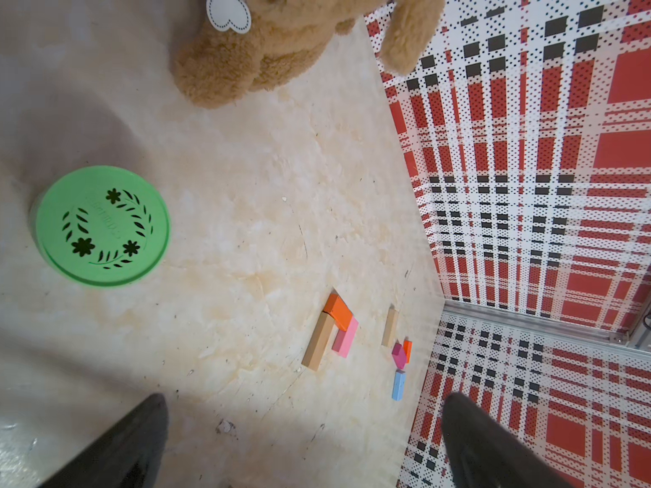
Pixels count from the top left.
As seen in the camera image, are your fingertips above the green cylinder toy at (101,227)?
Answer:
no
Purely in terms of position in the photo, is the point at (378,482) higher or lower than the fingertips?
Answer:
lower
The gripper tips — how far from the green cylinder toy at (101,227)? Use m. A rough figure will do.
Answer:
about 0.15 meters
